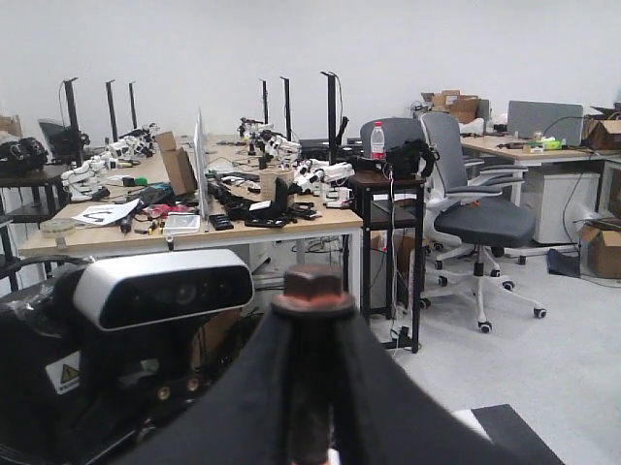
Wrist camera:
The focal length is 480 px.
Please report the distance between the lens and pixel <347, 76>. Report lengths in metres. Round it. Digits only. 4.13
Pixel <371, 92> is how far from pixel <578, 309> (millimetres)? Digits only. 2473
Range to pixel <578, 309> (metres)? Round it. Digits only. 2.50
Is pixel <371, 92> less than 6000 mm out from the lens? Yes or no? Yes
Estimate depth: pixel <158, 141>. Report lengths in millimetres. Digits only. 2009
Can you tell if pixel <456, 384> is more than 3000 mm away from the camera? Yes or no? No
